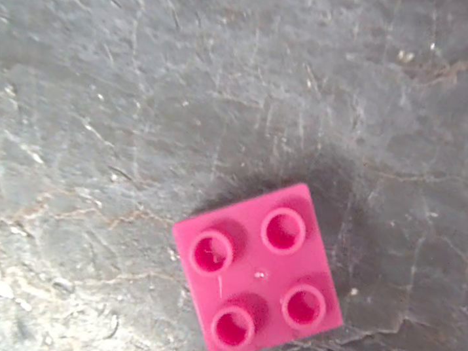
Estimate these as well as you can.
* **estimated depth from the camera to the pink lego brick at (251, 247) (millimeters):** 98
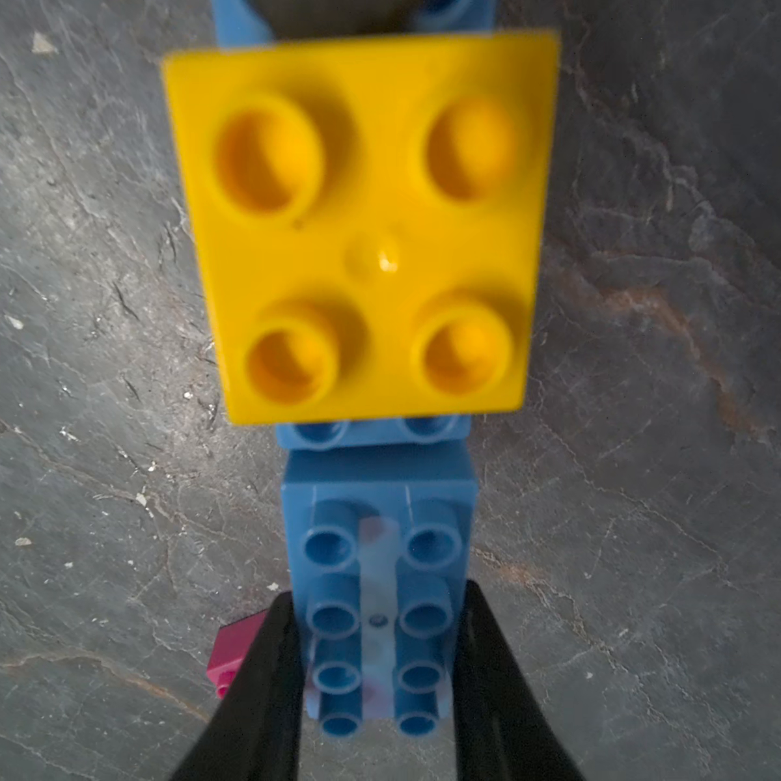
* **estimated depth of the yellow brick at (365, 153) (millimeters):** 39
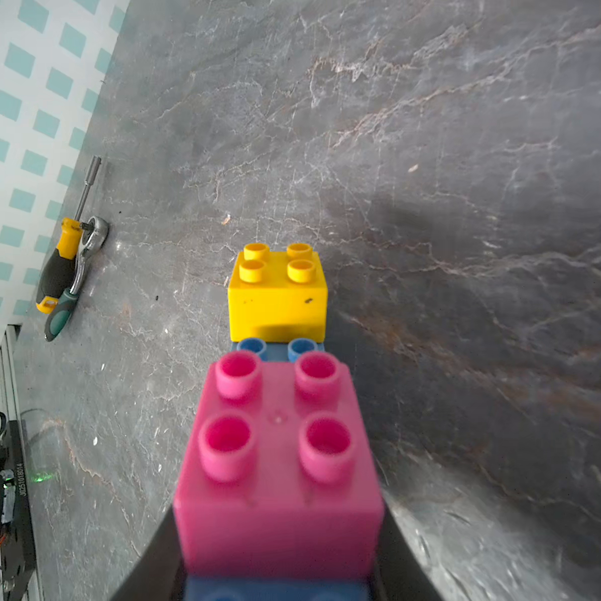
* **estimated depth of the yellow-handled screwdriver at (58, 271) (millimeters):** 389
